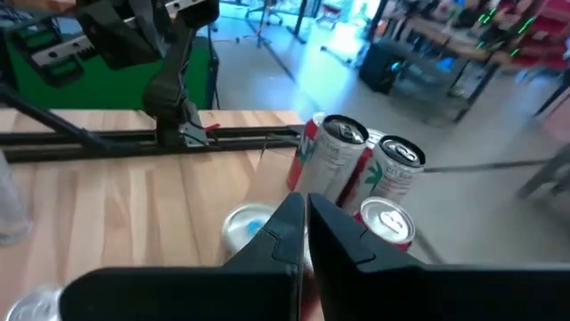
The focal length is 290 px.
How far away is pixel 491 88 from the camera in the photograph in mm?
4797

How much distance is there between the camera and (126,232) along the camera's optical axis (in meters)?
0.489

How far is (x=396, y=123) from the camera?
3.011 meters

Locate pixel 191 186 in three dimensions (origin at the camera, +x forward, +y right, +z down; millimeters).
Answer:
(602, -192, 60)

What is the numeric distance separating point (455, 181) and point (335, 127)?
100.73 inches

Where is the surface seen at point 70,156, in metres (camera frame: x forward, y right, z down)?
(0.574, -0.425, -0.003)

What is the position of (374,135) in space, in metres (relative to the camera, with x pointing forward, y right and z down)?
(0.396, 0.125, -0.030)

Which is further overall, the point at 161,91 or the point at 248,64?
the point at 248,64

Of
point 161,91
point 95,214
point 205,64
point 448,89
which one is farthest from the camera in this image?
point 448,89

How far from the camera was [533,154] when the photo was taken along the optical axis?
10.651 ft

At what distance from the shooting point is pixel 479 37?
9.771 feet

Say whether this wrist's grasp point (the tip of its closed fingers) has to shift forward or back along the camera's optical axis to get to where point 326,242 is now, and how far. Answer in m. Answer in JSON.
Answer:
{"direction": "back", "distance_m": 0.031}

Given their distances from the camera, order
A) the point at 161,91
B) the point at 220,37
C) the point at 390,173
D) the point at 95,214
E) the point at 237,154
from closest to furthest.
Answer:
1. the point at 390,173
2. the point at 95,214
3. the point at 161,91
4. the point at 237,154
5. the point at 220,37

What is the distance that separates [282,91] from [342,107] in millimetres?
632

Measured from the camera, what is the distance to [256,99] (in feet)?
8.706

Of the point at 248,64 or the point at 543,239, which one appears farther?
the point at 248,64

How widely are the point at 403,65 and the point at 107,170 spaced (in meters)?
3.397

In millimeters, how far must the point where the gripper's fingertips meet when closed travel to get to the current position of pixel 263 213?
128

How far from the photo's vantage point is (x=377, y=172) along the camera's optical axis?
31.5 centimetres

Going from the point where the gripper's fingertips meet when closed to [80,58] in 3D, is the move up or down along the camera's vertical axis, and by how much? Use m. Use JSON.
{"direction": "up", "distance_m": 0.114}

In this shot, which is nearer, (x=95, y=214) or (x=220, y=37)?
(x=95, y=214)

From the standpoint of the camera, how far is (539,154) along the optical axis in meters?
3.278

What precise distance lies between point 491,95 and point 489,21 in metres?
2.034

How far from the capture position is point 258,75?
3.075 meters

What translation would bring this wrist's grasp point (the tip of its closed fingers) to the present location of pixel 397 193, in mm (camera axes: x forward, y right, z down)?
(209, 116, 21)

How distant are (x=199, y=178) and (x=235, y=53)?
305.6 centimetres

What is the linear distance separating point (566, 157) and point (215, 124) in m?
2.719
